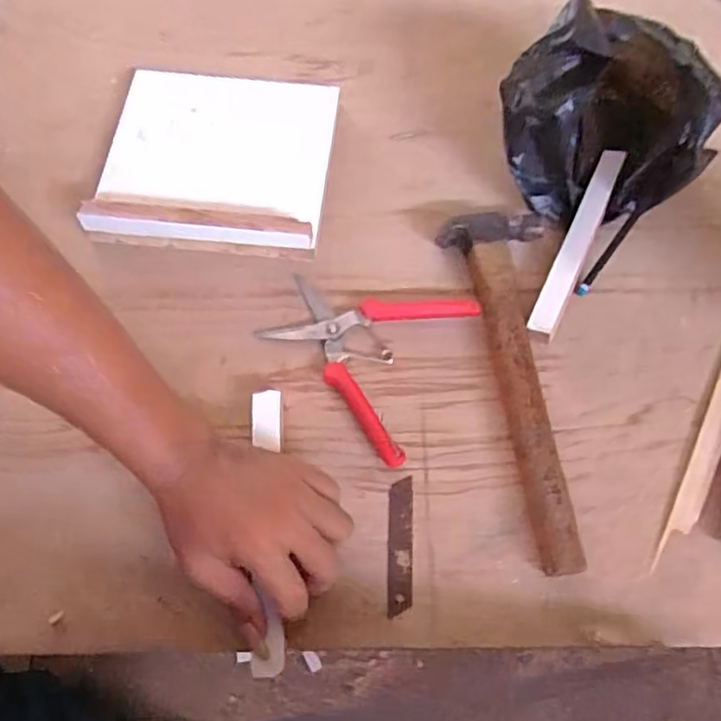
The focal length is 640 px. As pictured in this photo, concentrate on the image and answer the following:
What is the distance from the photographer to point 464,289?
552mm

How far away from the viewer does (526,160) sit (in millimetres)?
548

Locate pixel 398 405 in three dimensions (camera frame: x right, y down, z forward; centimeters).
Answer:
(3.0, 3.6, 51.1)

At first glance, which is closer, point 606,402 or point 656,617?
point 656,617

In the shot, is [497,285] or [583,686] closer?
[497,285]

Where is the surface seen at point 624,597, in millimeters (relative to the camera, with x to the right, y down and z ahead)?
(190, 171, 449)

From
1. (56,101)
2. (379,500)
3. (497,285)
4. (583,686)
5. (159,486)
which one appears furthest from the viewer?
(583,686)

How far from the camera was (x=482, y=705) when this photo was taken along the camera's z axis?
106.5cm

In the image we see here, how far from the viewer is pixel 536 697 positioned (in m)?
1.058

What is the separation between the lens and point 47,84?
25.64 inches

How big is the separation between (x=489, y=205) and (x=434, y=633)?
1.213 feet

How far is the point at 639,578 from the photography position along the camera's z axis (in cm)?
45.4

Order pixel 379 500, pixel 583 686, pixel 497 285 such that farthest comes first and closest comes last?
pixel 583 686, pixel 497 285, pixel 379 500

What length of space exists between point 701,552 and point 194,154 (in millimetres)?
539

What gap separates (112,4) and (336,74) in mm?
253

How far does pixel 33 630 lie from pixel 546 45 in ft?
1.864

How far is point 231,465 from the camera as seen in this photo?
1.393 feet

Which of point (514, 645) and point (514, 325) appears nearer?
point (514, 645)

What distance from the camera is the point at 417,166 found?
0.611 m

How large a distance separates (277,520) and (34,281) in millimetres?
201

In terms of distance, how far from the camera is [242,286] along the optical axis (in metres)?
0.556

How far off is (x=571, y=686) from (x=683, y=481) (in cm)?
75.3

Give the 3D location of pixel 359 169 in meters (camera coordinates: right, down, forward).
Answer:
(-0.001, -0.174, 0.603)
